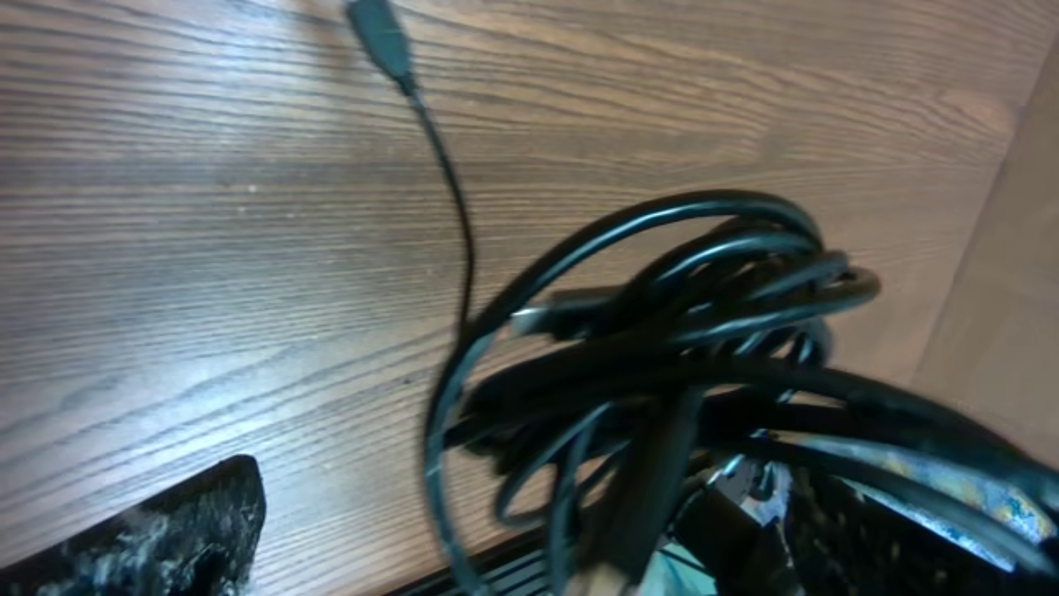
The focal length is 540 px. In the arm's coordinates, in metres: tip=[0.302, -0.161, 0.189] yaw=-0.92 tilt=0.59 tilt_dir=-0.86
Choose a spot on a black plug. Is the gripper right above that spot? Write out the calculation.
Black plug: pixel (376, 30)
Where the gripper would land: (289, 221)
Offset right in the picture ≈ 0.049 m
Offset up in the picture ≈ 0.081 m
Picture right, in the arm's axes = (cos(yaw), sin(yaw)) = (cos(-0.92), sin(-0.92)) = (0.606, -0.796)
Picture up, in the arm's axes = (-sin(yaw), cos(yaw)) = (0.796, 0.606)
Move = offset right × picture right + offset up × picture up = 0.049 × (0.606, -0.796) + 0.081 × (0.796, 0.606) = (0.094, 0.010) m
Goal = tip + move = (0.302, -0.161) + (0.094, 0.010) = (0.396, -0.151) m
Distance to move = √(0.094² + 0.010²) = 0.095 m
Lined up (within 0.02 m)? 0.095 ≥ 0.02, so no
